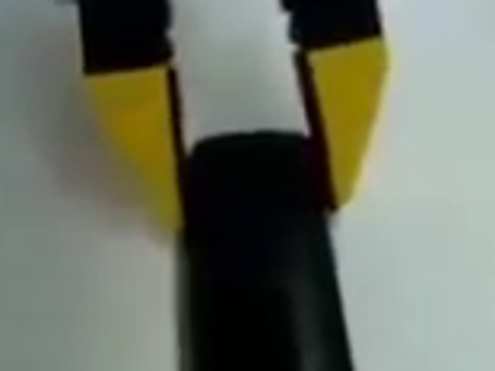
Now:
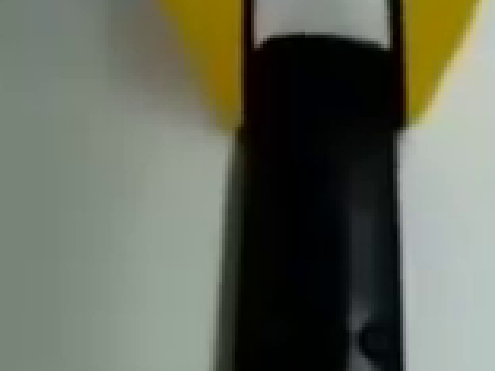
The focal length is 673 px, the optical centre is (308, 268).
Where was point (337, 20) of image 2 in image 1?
[260, 117]
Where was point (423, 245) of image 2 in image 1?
[371, 314]
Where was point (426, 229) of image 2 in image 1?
[372, 299]
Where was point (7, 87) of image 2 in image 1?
out of view
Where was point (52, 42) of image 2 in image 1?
out of view
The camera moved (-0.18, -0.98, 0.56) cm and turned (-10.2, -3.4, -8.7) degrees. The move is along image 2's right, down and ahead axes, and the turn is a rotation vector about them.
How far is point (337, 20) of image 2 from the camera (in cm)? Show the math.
Same point in image 1: (260, 117)
Lens distortion: too large to triangulate
Depth ≈ 19.4 cm
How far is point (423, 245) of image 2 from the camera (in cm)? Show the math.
Same point in image 1: (371, 314)
Lens distortion: small
With the camera's turn undone = (371, 314) rotated by (10.2, 3.4, 8.7) degrees = (413, 206)
Disparity in y = 206 - 245 = -39 px
Pixels from centre = 206 - 268 = -62 px
Depth = (focal length · move down - pixels from centre · move ahead) / disparity = (673 · (-0.98) - (-62) · 0.56) / (-39) = (-659.54 - (-34.72)) / (-39) = -624.82 / (-39) = 16.0 cm
